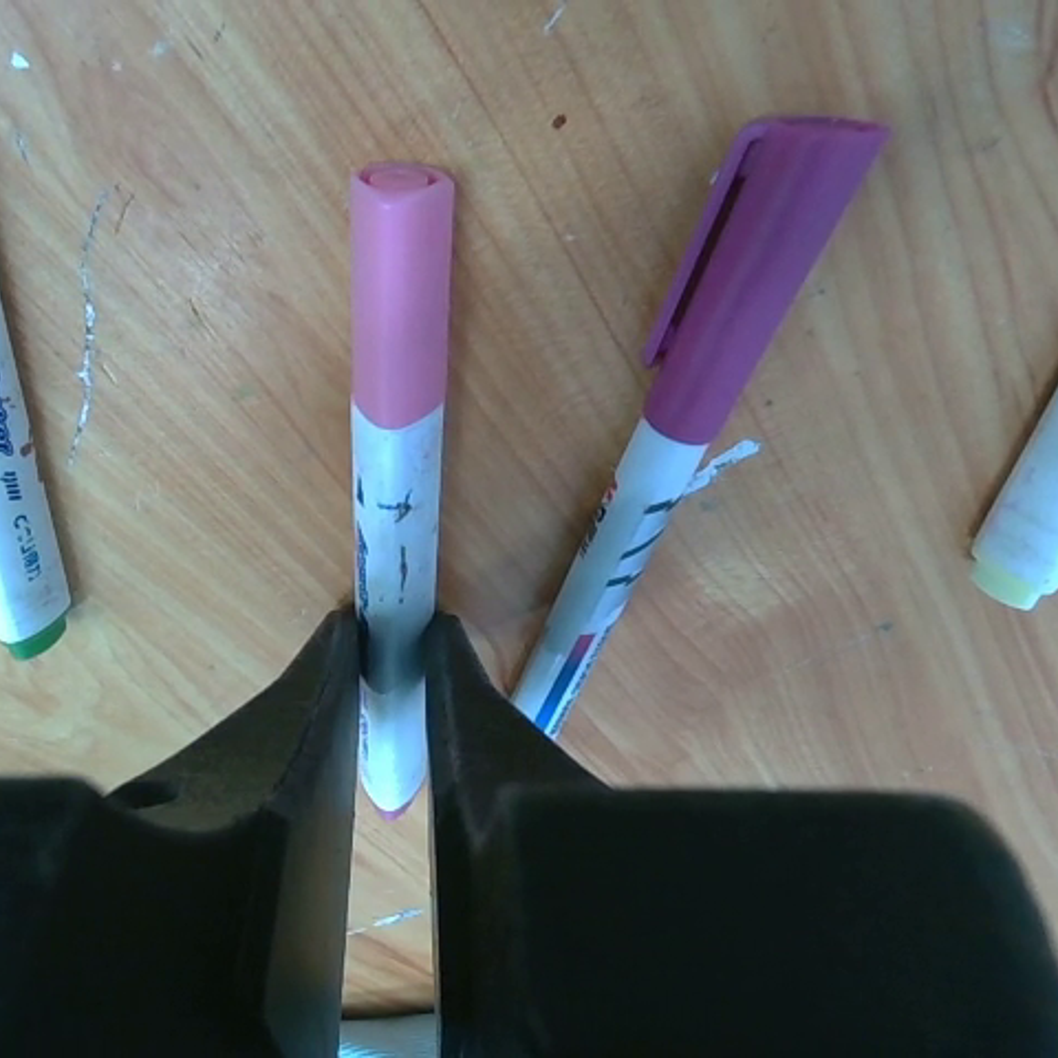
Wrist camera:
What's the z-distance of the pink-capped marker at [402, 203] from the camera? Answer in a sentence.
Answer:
The camera is 9.6 centimetres from the pink-capped marker at [402, 203].
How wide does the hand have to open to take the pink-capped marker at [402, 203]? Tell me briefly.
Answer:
Close to 1.2 centimetres.
